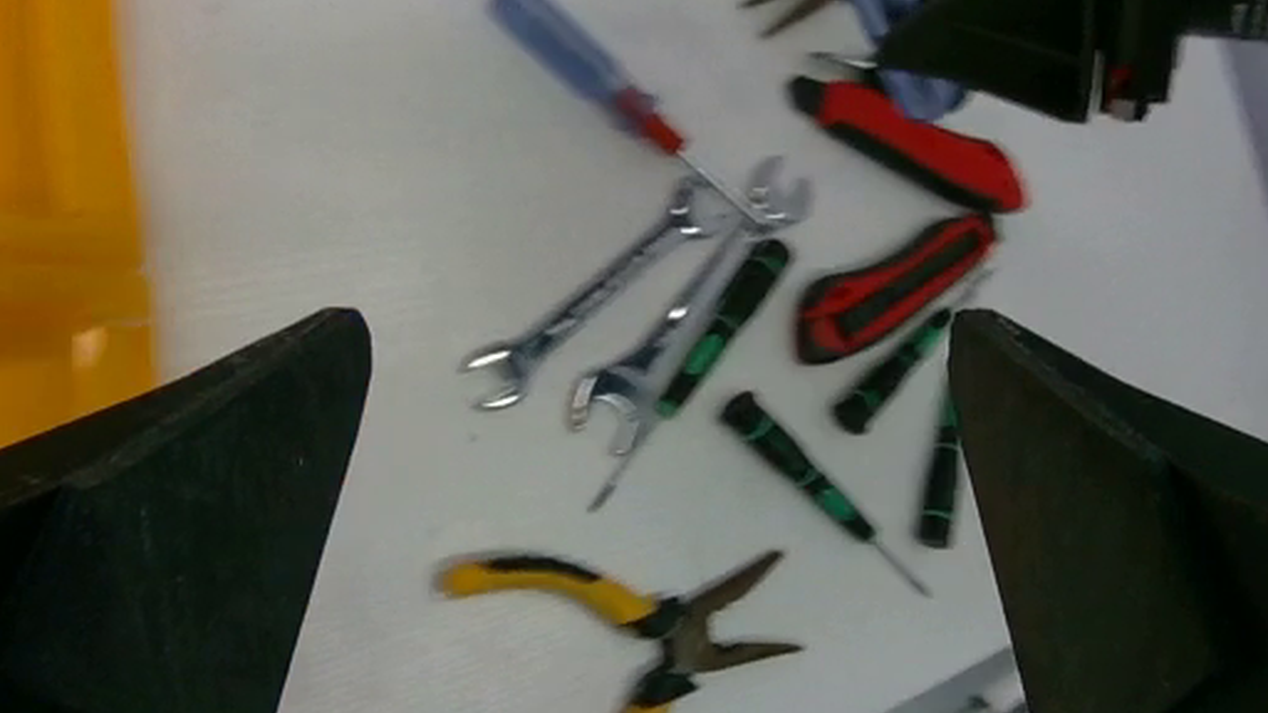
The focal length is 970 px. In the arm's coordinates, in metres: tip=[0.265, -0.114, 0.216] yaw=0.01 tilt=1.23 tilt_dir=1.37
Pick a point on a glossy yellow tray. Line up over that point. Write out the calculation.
Glossy yellow tray: at (23, 313)
Going straight down, the gripper lands at: (339, 427)
Gap right in the image ~ -0.095 m
Gap up in the image ~ 0.022 m
Image right, in the arm's axes = (cos(yaw), sin(yaw)) = (cos(0.01), sin(0.01)) = (1.000, 0.010)
Image up, in the arm's axes = (-sin(yaw), cos(yaw)) = (-0.010, 1.000)
Move = gap right * image right + gap up * image up = -0.095 * (1.000, 0.010) + 0.022 * (-0.010, 1.000) = (-0.095, 0.021) m
Target = tip + move = (0.265, -0.114) + (-0.095, 0.021) = (0.170, -0.093) m
Length of the move = sqrt((-0.095)**2 + 0.021**2) = 0.097 m
Lined up already (within 0.02 m)? 0.097 >= 0.02, so no
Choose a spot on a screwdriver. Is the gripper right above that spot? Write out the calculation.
Screwdriver: at (744, 412)
Going straight down, the gripper lands at: (339, 427)
Gap right in the image ~ 0.164 m
Gap up in the image ~ 0.013 m
Image right, in the arm's axes = (cos(yaw), sin(yaw)) = (cos(0.01), sin(0.01)) = (1.000, 0.010)
Image up, in the arm's axes = (-sin(yaw), cos(yaw)) = (-0.010, 1.000)
Move = gap right * image right + gap up * image up = 0.164 * (1.000, 0.010) + 0.013 * (-0.010, 1.000) = (0.164, 0.015) m
Target = tip + move = (0.265, -0.114) + (0.164, 0.015) = (0.429, -0.099) m
Length of the move = sqrt(0.164**2 + 0.015**2) = 0.165 m
Lined up (within 0.02 m)? 0.165 >= 0.02, so no
